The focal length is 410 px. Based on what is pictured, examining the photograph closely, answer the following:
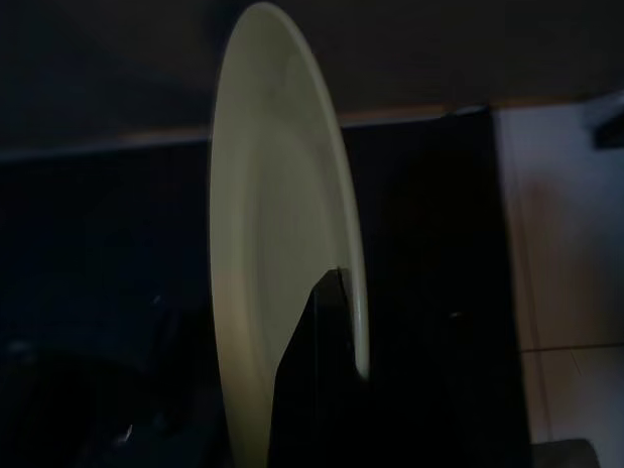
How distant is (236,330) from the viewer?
0.221 metres

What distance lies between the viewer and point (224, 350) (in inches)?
8.74

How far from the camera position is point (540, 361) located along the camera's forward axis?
0.619m

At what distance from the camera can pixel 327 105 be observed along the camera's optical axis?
84 mm

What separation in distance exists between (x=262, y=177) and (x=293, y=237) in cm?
4.6

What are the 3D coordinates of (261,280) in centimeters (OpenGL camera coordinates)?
(-2.6, -2.4, -20.7)

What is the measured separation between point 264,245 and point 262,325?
0.042 m

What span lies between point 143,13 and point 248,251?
27.3 cm

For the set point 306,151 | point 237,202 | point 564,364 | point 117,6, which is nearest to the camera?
point 306,151

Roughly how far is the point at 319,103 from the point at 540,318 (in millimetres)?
667

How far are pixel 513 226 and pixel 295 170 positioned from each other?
1.942ft

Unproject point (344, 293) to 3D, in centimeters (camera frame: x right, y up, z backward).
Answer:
(0.7, -1.3, -9.1)

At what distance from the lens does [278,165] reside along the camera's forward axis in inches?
6.71

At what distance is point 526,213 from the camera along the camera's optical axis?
649 millimetres

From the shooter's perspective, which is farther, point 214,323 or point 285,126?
point 214,323

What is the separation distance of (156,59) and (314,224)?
0.372 meters

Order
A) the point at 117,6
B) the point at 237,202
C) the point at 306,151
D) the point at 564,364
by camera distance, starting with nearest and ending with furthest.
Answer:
the point at 306,151
the point at 237,202
the point at 117,6
the point at 564,364

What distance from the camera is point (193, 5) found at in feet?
1.134

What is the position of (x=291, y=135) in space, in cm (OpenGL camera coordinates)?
(-0.8, 3.7, -15.2)

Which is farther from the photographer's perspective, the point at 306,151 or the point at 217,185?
the point at 217,185

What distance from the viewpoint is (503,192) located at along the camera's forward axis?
2.133 feet

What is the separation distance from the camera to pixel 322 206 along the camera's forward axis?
0.133 m

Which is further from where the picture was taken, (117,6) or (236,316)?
(117,6)
